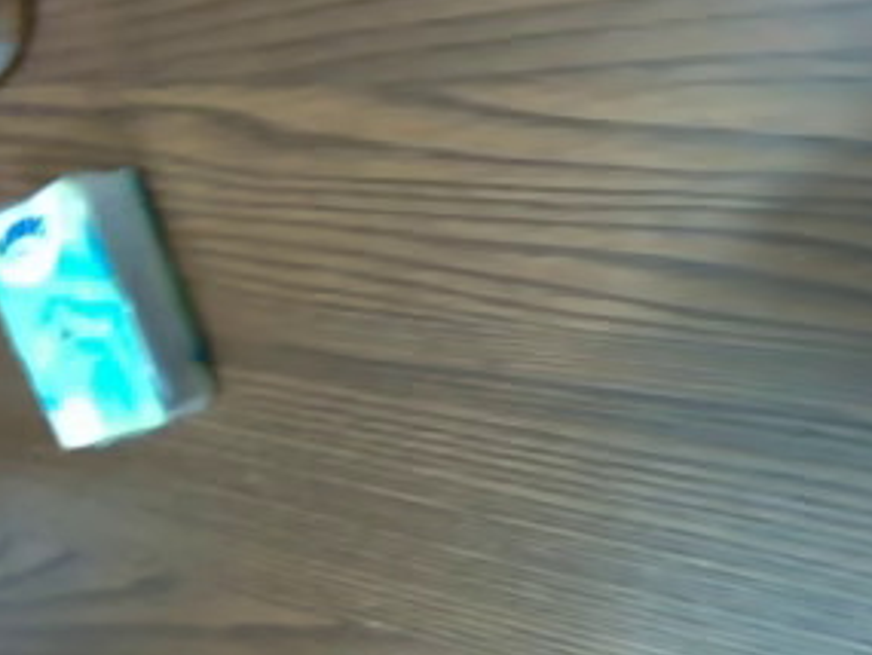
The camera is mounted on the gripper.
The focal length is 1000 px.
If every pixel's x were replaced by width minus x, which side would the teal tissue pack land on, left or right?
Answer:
Right.
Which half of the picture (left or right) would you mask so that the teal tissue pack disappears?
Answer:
Left.
